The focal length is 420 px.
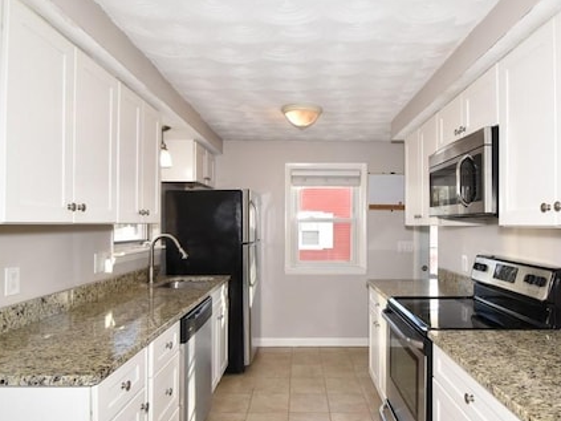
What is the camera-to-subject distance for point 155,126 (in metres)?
2.85

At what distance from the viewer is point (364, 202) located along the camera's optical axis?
4662 millimetres

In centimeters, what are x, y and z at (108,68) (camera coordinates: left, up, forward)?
(83, 69, 213)

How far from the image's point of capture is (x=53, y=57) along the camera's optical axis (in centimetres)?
166

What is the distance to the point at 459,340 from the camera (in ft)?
5.35

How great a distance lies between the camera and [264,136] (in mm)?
4446

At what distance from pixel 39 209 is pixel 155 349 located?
2.58ft

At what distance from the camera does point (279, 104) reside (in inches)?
127

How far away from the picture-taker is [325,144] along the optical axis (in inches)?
184

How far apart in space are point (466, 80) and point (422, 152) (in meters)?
0.91

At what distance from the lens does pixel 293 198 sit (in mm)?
4702

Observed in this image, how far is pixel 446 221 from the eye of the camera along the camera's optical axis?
8.94 ft

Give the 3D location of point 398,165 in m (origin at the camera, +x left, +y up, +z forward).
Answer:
(-1.32, 0.50, 4.64)

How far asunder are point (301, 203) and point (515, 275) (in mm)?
2901

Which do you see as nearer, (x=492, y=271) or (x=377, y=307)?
(x=492, y=271)

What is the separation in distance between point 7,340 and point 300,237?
3322 millimetres

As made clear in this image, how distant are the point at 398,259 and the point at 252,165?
193 centimetres

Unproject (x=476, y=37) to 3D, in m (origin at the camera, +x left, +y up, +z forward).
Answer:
(-0.91, 0.80, 1.93)

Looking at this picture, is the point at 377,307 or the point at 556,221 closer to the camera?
the point at 556,221

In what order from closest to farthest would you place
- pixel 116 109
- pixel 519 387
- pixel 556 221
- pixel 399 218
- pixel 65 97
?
pixel 519 387 → pixel 556 221 → pixel 65 97 → pixel 116 109 → pixel 399 218

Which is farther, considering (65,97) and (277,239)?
(277,239)

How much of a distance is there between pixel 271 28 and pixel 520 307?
179 cm

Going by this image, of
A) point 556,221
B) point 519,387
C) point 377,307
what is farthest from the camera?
point 377,307
